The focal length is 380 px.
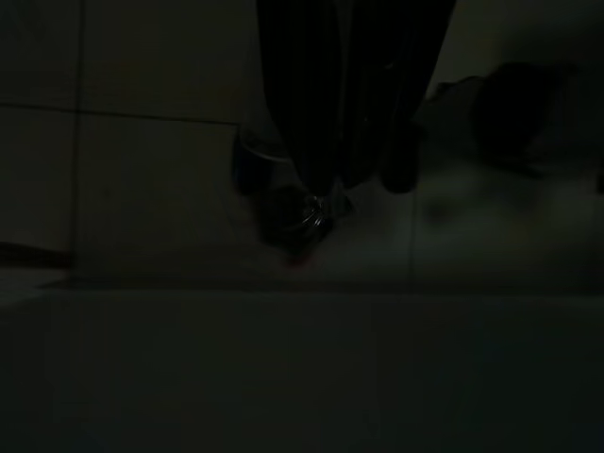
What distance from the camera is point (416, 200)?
0.666m

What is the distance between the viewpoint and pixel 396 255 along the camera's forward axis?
662 mm

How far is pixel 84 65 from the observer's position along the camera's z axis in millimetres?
592

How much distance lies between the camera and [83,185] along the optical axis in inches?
23.75

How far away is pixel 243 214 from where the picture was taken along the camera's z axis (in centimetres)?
61.7

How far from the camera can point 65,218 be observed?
60.3cm

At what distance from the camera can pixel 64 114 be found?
59.2cm

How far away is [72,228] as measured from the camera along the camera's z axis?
606 mm
